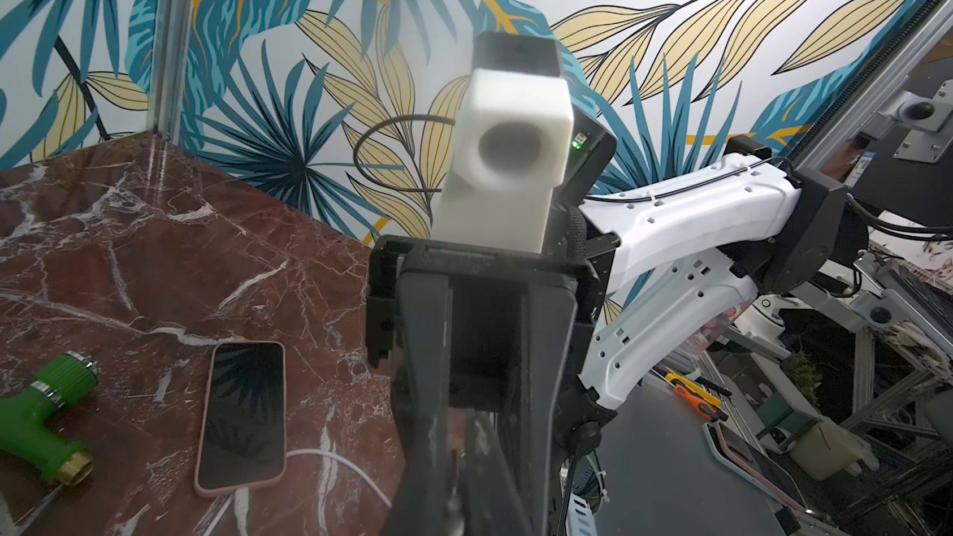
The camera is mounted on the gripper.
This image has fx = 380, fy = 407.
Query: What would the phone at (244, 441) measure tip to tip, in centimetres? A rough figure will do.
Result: 14 cm
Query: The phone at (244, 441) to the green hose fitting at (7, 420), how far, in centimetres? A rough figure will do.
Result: 17 cm
